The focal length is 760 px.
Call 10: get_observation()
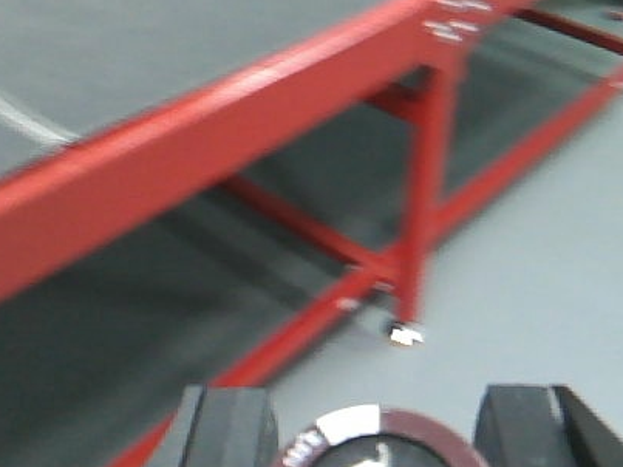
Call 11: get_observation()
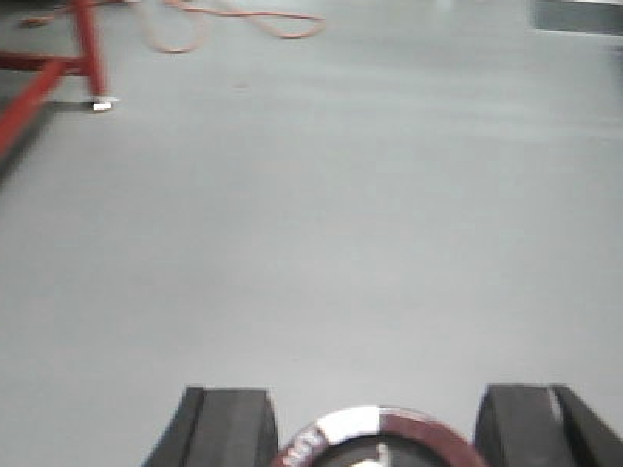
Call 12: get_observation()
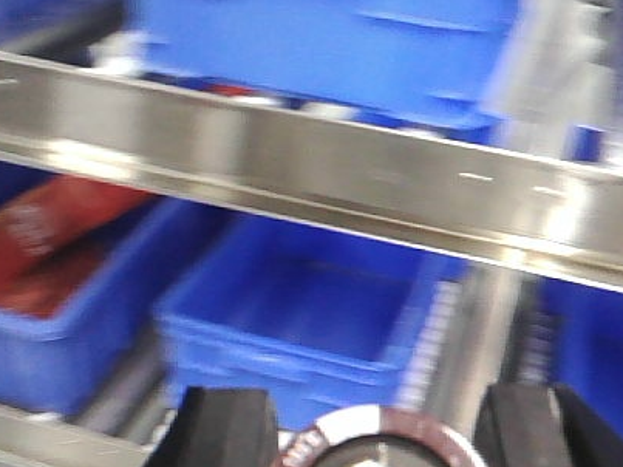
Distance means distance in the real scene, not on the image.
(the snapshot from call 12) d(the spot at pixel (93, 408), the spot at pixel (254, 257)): 0.33 m
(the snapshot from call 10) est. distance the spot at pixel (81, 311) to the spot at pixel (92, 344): 0.10 m
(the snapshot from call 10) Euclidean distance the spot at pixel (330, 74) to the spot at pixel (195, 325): 0.88 m
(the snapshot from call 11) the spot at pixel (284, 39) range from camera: 2.66 m
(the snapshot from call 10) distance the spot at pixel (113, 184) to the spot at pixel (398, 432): 0.61 m
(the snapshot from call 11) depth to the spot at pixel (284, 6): 2.88 m
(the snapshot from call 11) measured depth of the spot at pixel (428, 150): 2.10 m
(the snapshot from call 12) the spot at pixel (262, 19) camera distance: 0.63 m
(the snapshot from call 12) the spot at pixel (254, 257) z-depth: 1.24 m
